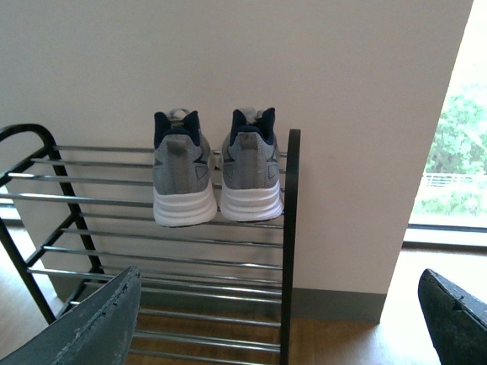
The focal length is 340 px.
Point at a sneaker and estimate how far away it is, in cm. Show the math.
Location: (251, 186)
Endpoints: (222, 166), (278, 163)
Apparent span = sqrt((278 - 222)**2 + (166 - 163)**2) = 56 px
Physical span ~ 6.7 cm
Depth = focal length * physical span / apparent span = 340 * 6.7 / 56 = 40.7 cm
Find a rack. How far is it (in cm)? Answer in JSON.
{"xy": [212, 332], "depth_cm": 88.6}
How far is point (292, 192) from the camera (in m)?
0.435
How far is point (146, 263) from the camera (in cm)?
82.5
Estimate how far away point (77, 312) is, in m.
0.075
